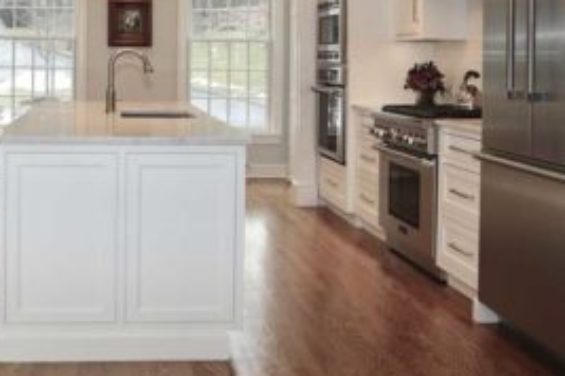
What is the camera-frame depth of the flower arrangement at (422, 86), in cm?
578.9
